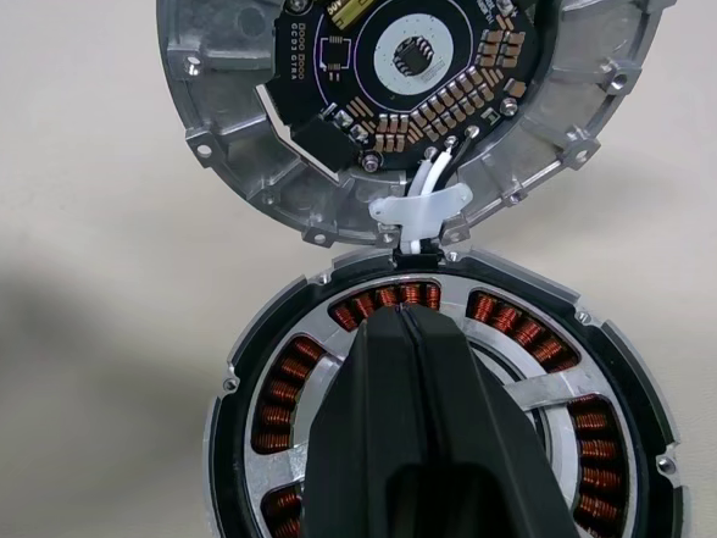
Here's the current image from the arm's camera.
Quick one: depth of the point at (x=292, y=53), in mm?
89 millimeters
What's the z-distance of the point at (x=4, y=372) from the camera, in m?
0.135 meters
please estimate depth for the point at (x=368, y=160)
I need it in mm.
109 millimeters
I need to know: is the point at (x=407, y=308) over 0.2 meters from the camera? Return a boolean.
false
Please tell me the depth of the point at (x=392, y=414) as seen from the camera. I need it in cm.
6.2 centimeters
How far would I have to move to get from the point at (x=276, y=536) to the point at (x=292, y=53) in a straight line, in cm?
9.1 centimeters
